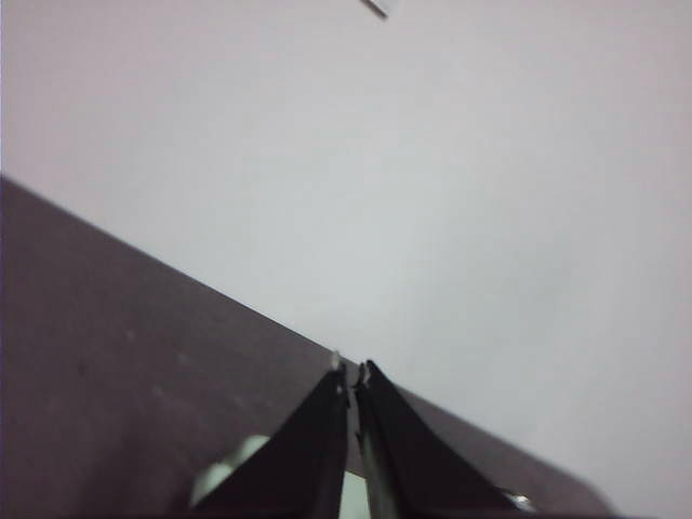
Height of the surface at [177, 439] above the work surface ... 0 mm
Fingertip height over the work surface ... 303 mm
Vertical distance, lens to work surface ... 357 mm
